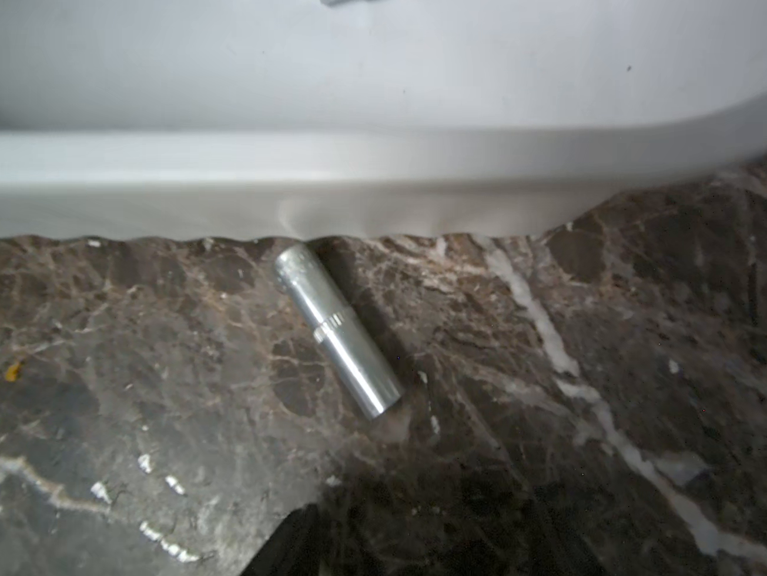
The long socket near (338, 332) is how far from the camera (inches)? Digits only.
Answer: 4.0
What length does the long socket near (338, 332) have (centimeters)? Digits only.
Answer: 4.7
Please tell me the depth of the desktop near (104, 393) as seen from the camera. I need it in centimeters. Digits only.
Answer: 10.7
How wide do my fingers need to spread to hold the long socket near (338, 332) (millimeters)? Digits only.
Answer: 12
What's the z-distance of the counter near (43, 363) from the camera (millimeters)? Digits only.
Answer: 107
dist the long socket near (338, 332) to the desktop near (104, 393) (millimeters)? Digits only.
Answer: 66
